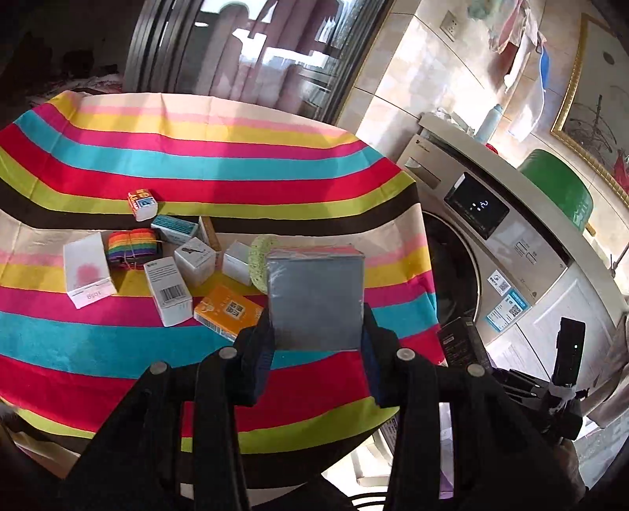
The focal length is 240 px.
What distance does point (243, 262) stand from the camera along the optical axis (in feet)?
0.95

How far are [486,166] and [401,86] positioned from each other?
321 mm

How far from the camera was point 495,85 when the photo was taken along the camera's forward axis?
2.070 ft

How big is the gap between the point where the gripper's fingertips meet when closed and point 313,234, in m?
0.32

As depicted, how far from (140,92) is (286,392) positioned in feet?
2.28

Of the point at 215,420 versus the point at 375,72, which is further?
the point at 375,72

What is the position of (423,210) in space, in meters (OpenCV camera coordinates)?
(0.297, -0.099, 0.620)

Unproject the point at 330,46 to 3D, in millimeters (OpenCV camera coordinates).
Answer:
(43, -618, 558)

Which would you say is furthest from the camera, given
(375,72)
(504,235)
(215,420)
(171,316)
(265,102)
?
(265,102)

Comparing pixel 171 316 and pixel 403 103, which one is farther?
pixel 403 103

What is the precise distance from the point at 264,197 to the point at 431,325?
39.7 centimetres

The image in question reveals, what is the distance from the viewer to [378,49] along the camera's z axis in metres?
0.51

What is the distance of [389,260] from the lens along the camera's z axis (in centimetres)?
46.4

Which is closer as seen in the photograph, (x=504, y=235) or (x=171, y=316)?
(x=171, y=316)

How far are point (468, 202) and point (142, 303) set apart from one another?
2.206 feet

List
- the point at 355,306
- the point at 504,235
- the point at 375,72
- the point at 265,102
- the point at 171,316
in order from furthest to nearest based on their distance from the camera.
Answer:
the point at 265,102, the point at 375,72, the point at 504,235, the point at 171,316, the point at 355,306

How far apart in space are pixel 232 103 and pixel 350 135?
311 millimetres

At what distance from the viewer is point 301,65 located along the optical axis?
1.977 feet

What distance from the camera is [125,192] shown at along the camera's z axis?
329 millimetres

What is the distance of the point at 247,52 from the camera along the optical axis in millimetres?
525

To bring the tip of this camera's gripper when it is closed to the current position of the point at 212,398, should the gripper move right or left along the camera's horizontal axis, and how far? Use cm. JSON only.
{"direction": "left", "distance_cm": 3.1}

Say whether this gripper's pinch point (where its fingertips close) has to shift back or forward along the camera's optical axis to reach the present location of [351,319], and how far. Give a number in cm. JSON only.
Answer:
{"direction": "back", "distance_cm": 2.8}

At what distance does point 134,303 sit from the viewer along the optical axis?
0.722ft

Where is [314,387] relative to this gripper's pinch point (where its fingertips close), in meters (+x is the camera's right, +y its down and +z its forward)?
(-0.003, 0.127, 0.114)

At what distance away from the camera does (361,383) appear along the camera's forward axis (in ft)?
0.86

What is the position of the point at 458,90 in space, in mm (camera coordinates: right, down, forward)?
(496, -547, 609)

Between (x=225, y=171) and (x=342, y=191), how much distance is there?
0.26m
